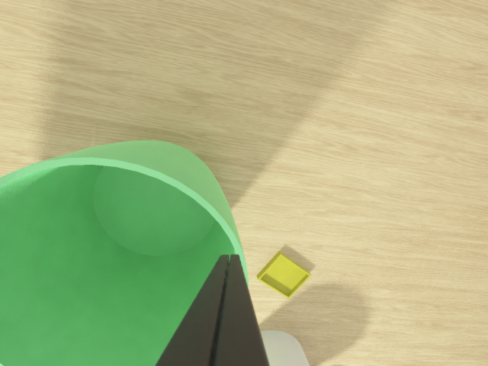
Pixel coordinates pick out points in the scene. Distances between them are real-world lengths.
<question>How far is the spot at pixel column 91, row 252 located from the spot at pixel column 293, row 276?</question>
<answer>32 cm.</answer>
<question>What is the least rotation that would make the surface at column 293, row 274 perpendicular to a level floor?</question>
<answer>90°.</answer>
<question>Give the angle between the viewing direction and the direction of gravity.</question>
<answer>19°.</answer>
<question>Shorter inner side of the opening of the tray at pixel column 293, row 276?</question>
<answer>5 cm.</answer>
